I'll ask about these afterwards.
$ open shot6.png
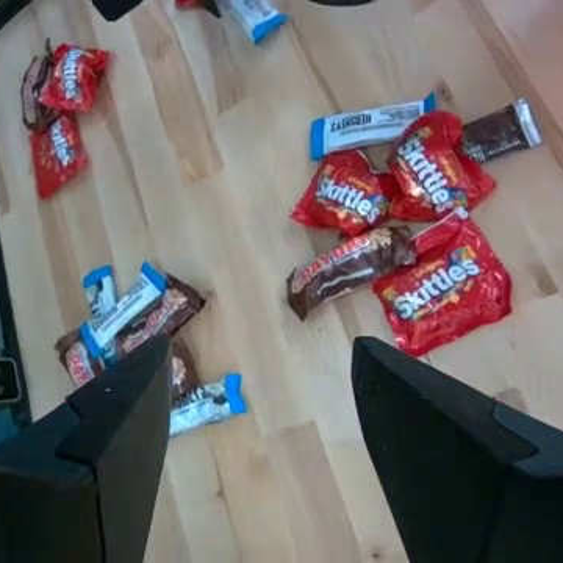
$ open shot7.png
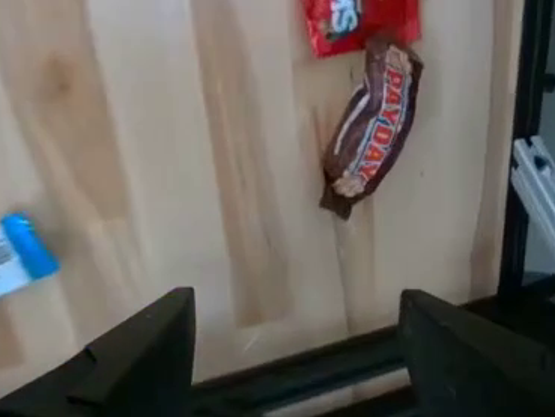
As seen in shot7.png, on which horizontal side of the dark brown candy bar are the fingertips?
left

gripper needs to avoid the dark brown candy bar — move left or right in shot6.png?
left

